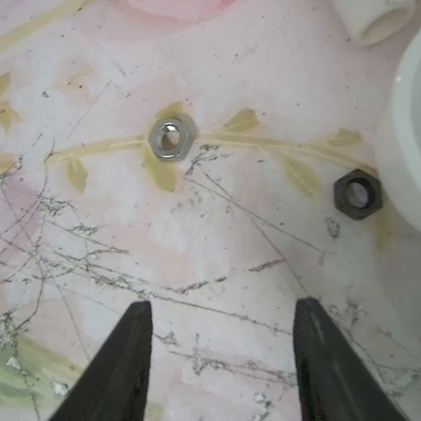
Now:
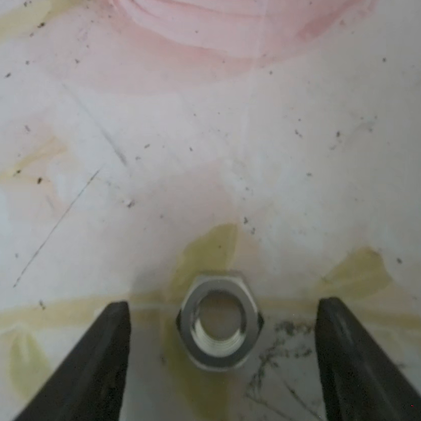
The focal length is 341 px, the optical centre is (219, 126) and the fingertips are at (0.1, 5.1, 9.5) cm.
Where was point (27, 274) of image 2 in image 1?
[75, 131]
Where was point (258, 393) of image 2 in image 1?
[190, 177]
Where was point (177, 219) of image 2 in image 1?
[151, 101]
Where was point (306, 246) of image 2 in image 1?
[216, 109]
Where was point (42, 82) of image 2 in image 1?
[80, 38]
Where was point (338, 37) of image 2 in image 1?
[239, 6]
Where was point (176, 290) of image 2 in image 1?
[150, 133]
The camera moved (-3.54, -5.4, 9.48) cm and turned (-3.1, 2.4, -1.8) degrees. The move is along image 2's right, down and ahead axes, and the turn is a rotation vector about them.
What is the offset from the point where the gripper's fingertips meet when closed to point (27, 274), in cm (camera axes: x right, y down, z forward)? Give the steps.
In image 1: (75, 131)
Lens distortion: small
Corrected for the turn = (75, 131) rotated by (3.1, -2.4, 1.8) degrees = (58, 108)
Disparity in y = 108 - 274 = -166 px
Pixels from centre = 108 - 126 = -18 px
Depth = (focal length · move down - pixels from centre · move ahead) / disparity = (341 · (-5.4) - (-18) · 9.48) / (-166) = (-1841.4 - (-170.64)) / (-166) = -1670.76 / (-166) = 10.1 cm
Right of the camera ≈ -5.7 cm
Down from the camera ≈ 4.1 cm
Offset = (right, down, depth) - fingertips = (-5.7, 4.1, 10.1) - (0.1, 5.1, 9.5) = (-5.8, -1.0, 0.6) cm
Would closing now pinch that exact spot? no
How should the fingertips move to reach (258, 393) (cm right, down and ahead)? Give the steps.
In image 1: (190, 177)
Lens distortion: small
Corrected for the turn = (190, 177) rotated by (3.1, -2.4, 1.8) degrees = (174, 157)
Disparity in y = 157 - 393 = -236 px
Pixels from centre = 157 - 126 = 31 px
Depth = (focal length · move down - pixels from centre · move ahead) / disparity = (341 · (-5.4) - 31 · 9.48) / (-236) = (-1841.4 - 293.88) / (-236) = -2135.28 / (-236) = 9.0 cm
Right of the camera ≈ 1.0 cm
Down from the camera ≈ 6.6 cm
Offset = (right, down, depth) - fingertips = (1.0, 6.6, 9.0) - (0.1, 5.1, 9.5) = (0.9, 1.5, -0.5) cm
Would closing now pinch that exact spot? maybe
